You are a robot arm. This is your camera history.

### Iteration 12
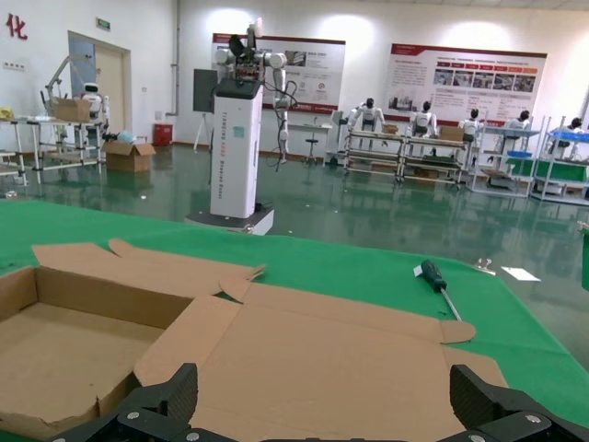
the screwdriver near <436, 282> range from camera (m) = 0.6
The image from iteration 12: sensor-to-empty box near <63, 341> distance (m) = 0.4

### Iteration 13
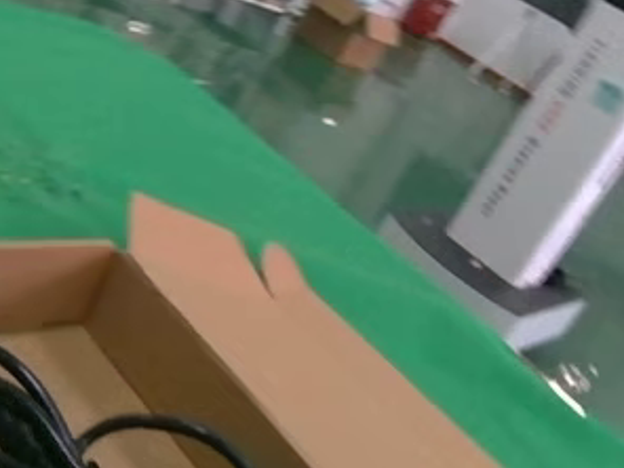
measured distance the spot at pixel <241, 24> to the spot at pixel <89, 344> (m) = 4.8
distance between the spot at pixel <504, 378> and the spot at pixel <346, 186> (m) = 2.8

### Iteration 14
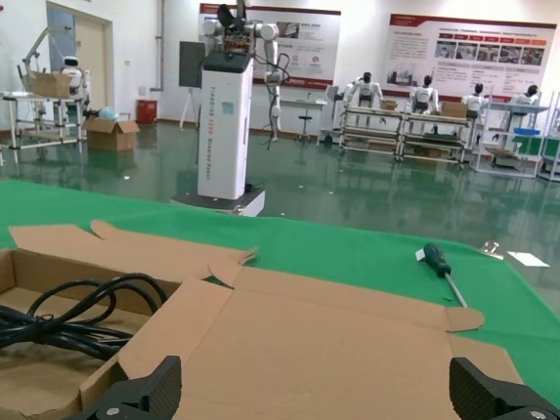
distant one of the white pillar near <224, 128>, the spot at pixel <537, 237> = spot at pixel <537, 237>
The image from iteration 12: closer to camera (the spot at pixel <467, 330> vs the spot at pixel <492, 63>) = spot at pixel <467, 330>
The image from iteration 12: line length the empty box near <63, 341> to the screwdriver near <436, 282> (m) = 0.6
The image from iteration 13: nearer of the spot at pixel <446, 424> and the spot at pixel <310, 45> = spot at pixel <446, 424>
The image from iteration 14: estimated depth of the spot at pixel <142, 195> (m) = 3.5
